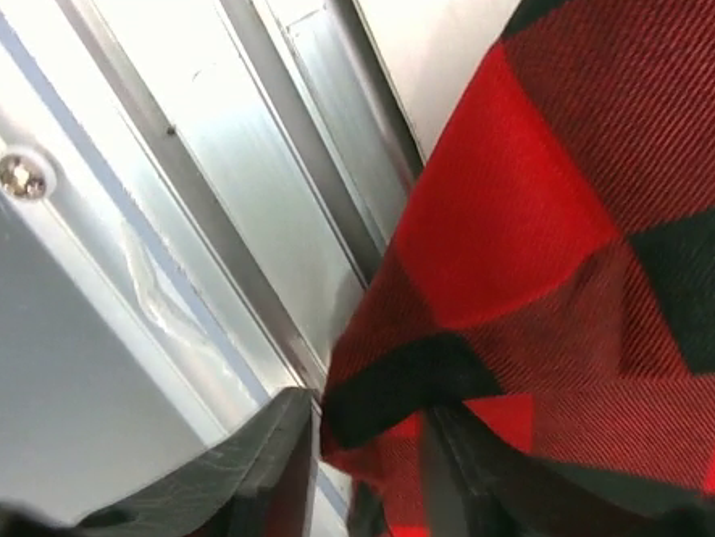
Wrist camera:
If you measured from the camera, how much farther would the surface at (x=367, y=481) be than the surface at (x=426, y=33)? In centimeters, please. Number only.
5.6
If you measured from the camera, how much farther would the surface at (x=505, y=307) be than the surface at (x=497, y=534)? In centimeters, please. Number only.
4.6
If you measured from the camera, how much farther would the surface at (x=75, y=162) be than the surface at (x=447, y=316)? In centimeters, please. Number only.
2.2
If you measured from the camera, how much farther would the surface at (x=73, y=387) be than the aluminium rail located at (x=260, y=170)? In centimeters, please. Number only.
5.2
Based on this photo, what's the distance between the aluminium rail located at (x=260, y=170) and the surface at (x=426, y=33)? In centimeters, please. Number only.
4.2
